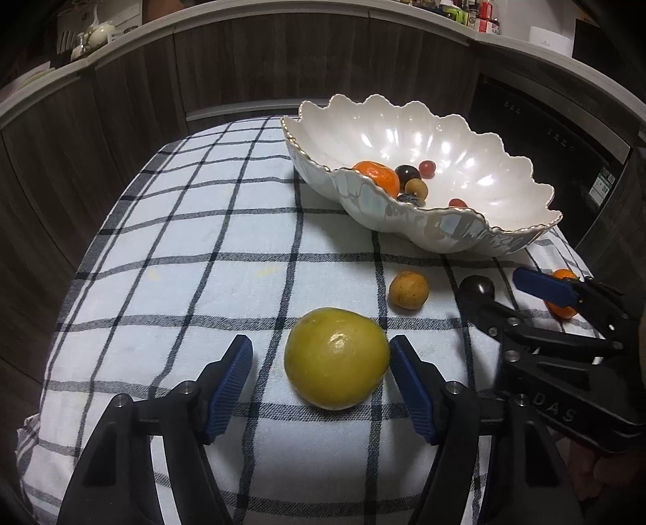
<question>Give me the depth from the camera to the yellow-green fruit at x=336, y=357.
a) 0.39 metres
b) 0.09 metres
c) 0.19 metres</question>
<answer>b</answer>
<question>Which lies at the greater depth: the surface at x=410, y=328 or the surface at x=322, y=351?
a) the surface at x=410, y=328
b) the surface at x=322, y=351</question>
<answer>a</answer>
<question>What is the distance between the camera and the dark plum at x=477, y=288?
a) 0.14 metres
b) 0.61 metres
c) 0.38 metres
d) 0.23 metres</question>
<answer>a</answer>
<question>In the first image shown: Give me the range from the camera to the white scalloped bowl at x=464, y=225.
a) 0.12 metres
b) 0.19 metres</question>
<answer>a</answer>
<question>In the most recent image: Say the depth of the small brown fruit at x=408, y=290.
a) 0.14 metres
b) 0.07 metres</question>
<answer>a</answer>
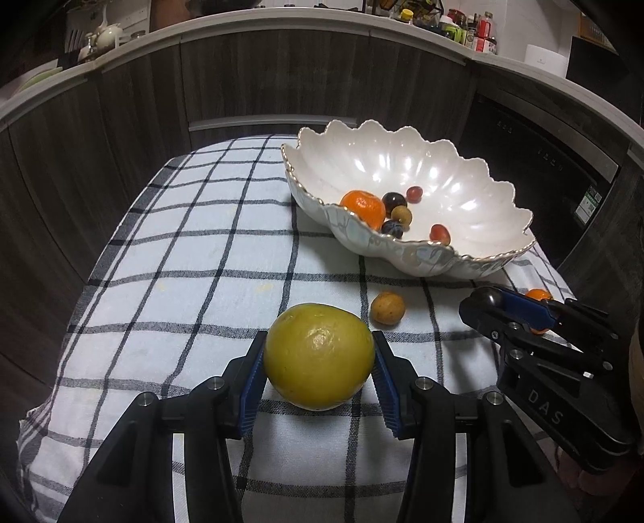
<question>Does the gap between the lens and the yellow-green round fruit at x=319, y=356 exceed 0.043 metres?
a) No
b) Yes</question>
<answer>b</answer>
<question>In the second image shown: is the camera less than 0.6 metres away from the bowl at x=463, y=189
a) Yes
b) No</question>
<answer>a</answer>
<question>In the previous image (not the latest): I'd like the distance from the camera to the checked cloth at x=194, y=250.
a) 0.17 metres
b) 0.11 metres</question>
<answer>a</answer>
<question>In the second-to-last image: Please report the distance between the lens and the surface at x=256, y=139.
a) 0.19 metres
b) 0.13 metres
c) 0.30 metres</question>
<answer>c</answer>
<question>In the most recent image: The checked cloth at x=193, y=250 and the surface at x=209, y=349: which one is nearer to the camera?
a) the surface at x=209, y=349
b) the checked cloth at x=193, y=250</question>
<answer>a</answer>
